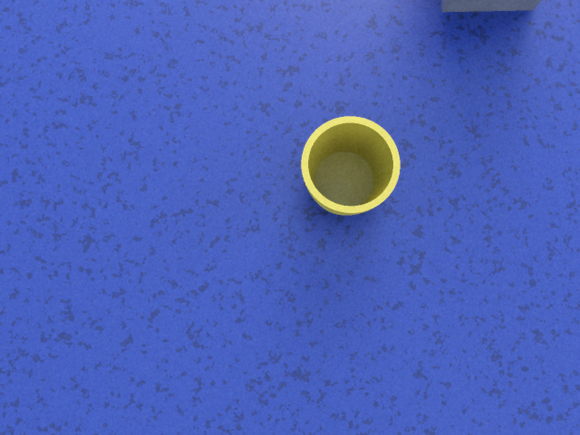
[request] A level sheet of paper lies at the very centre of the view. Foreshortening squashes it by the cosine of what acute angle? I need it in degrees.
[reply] 8
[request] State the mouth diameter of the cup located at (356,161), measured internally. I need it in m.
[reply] 0.043
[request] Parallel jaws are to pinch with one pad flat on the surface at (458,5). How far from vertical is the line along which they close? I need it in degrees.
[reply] 90
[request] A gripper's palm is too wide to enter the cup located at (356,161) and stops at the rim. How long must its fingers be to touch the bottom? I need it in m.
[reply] 0.041
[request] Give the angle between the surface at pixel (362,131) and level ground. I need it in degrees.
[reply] 85
